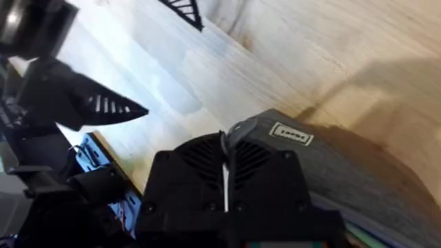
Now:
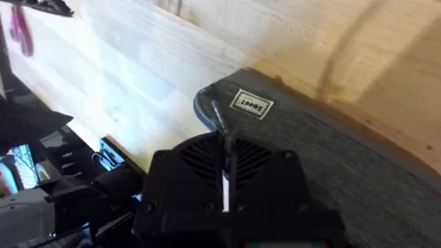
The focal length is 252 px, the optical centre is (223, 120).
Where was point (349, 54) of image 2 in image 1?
[401, 117]
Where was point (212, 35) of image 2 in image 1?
[262, 63]
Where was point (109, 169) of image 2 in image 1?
[85, 167]
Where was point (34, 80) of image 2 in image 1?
hidden
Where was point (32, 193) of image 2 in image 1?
[4, 181]
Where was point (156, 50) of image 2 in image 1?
[192, 61]
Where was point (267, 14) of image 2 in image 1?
[327, 60]
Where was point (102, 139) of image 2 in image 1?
[88, 134]
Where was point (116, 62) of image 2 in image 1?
[138, 60]
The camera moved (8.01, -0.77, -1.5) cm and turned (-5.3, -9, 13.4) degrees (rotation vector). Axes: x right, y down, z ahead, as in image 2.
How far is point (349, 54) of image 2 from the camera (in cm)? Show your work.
Same point in image 1: (401, 117)
Lens distortion: small
Corrected for the turn = (401, 117) rotated by (5.3, 9, -13.4) degrees = (462, 39)
Shift in x = 462 - 349 = 113 px
Pixels from centre = 462 - 223 = 239 px
Depth = (focal length * move right - pixels from centre * move ahead) / shift = (252 * 8.01 - 239 * (-1.5)) / 113 = (2018.52 - (-358.5)) / 113 = 2377.02 / 113 = 21.0 cm
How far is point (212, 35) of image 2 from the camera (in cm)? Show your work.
Same point in image 1: (262, 63)
Lens distortion: small
Corrected for the turn = (262, 63) rotated by (5.3, 9, -13.4) degrees = (287, 23)
Shift in x = 287 - 212 = 75 px
Pixels from centre = 287 - 223 = 64 px
Depth = (focal length * move right - pixels from centre * move ahead) / shift = (252 * 8.01 - 64 * (-1.5)) / 75 = (2018.52 - (-96)) / 75 = 2114.52 / 75 = 28.2 cm
